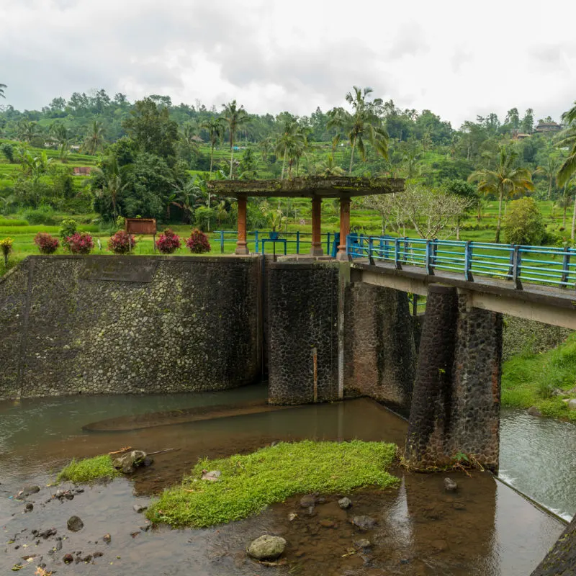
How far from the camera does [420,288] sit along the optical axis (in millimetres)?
13336

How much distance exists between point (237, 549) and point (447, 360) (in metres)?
5.99

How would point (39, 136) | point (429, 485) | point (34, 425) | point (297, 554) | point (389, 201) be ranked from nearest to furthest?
point (297, 554) → point (429, 485) → point (34, 425) → point (389, 201) → point (39, 136)

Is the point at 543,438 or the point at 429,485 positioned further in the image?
the point at 543,438

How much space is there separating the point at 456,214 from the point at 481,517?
25570 millimetres

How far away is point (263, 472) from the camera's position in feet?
36.9

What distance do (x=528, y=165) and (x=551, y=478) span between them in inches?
2727

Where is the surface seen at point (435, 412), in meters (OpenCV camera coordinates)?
(3.39, 2.86, 11.51)

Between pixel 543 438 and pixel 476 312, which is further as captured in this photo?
pixel 543 438

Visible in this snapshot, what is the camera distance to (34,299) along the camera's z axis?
57.5ft

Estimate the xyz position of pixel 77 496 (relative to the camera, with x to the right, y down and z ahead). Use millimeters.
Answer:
(-4513, 4466, 10766)

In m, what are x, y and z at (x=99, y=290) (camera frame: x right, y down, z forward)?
(-6.67, 0.09, 17.72)

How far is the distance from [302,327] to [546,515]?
8181mm

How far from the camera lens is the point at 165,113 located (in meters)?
38.2

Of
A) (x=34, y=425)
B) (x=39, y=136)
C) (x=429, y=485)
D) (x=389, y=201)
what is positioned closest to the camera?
(x=429, y=485)

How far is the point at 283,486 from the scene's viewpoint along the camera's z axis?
420 inches

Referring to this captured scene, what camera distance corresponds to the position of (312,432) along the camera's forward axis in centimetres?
1416

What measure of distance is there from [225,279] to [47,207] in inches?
848

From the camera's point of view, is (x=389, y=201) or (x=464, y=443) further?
(x=389, y=201)

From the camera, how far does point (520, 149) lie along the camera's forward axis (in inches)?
3140

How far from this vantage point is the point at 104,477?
1149 cm

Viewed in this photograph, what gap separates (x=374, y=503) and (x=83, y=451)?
7539mm

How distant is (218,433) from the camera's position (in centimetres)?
1395
